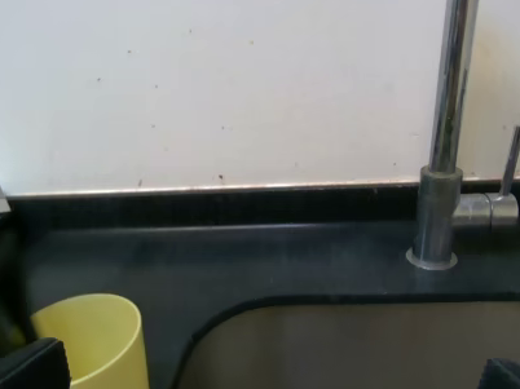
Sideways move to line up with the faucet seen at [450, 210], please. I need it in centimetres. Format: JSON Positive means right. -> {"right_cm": 15.9}
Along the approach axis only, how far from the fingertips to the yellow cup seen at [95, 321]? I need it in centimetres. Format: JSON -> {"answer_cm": 12.7}
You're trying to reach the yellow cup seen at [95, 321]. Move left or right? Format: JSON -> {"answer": "left"}
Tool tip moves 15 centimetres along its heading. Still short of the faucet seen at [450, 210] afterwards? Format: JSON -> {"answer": true}
